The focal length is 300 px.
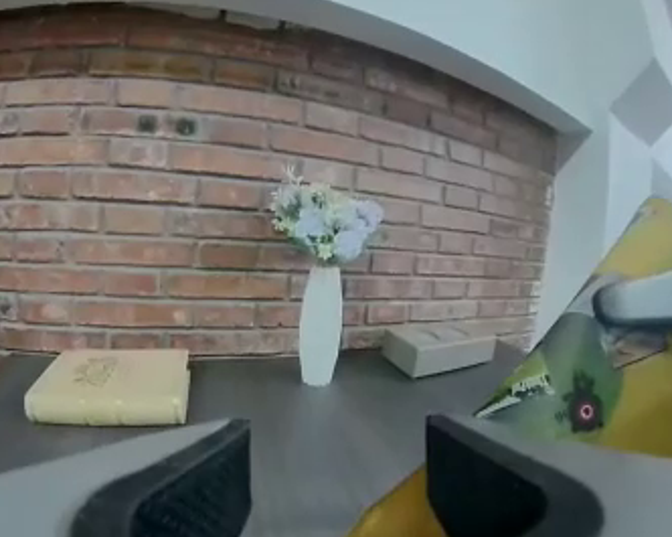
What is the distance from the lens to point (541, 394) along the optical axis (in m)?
0.153

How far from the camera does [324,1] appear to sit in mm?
430

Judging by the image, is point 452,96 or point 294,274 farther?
point 452,96

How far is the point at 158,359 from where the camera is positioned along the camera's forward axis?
45.1 centimetres

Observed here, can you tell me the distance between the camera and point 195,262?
0.553 metres

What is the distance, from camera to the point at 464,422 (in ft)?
0.266

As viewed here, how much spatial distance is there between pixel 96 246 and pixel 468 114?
0.904 m

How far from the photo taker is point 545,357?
0.538 ft

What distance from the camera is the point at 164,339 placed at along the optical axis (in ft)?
1.802

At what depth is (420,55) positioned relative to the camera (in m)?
0.570

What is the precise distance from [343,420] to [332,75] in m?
0.657

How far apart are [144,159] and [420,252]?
24.49 inches

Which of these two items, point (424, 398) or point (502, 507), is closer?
point (502, 507)

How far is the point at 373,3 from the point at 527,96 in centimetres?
46.0

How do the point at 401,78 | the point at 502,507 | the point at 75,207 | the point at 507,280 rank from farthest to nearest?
the point at 507,280, the point at 401,78, the point at 75,207, the point at 502,507

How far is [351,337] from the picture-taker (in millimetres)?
692

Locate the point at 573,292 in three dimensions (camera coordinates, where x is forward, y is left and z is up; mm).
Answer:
(819, -746, -73)

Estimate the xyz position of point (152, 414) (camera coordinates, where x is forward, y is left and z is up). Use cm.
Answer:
(35.0, 24.5, -19.4)

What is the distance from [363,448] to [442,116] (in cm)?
73.5

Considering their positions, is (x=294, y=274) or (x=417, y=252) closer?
(x=294, y=274)

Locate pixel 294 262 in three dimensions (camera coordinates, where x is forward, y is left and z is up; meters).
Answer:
(0.621, 0.085, 0.013)

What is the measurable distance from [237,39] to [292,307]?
21.96 inches

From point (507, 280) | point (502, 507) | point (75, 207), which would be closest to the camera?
point (502, 507)
